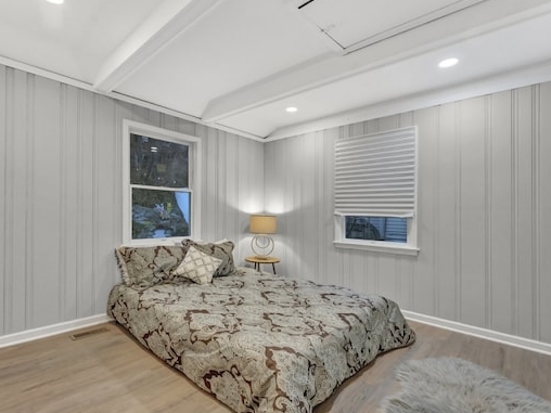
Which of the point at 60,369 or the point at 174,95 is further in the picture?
the point at 174,95

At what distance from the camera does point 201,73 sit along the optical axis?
10.0ft

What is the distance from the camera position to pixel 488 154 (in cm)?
301

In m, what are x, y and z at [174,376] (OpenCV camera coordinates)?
(-0.74, 1.23, 2.19)

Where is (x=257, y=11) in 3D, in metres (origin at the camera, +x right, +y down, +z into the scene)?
(-0.13, -1.36, 2.15)

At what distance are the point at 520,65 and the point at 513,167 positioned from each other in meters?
0.89

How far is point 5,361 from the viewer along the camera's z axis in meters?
2.34

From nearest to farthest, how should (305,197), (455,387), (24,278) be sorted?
(455,387) → (24,278) → (305,197)

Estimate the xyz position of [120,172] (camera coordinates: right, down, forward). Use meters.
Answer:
(-1.70, -0.37, 3.34)

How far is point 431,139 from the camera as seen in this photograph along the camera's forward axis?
3.37 m

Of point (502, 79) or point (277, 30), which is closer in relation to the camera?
point (277, 30)

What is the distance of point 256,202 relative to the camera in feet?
15.9

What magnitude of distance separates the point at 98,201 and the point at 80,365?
1.58 meters

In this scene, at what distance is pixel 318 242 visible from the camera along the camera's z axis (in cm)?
427

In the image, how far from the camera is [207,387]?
1.99m

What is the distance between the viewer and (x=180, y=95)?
348 cm

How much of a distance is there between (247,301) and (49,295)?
6.20ft

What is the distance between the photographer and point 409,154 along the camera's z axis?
350cm

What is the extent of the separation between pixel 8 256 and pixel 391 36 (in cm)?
364

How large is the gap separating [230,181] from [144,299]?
85.5 inches

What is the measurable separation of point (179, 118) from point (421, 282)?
11.4 ft

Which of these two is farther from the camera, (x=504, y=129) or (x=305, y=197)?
(x=305, y=197)

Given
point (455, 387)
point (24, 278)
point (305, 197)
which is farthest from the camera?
point (305, 197)
